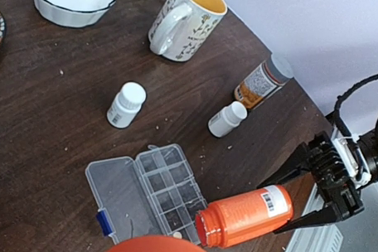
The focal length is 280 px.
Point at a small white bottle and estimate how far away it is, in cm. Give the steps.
Location: (127, 105)
Edge pixels: (113, 98), (138, 111)
Size in pixels = √((138 - 113)² + (111 - 98)²) = 28 px
Actual size ≈ 3.3 cm
Distance = focal length · actual size / size in pixels = 280 · 3.3 / 28 = 33.0 cm
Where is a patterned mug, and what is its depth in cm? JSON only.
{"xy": [185, 20], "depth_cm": 38.1}
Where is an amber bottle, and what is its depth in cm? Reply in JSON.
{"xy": [262, 81], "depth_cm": 42.7}
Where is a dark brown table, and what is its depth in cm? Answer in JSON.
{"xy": [4, 143], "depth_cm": 28.5}
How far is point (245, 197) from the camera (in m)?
0.284
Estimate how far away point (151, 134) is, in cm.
37.4
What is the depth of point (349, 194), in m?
0.240
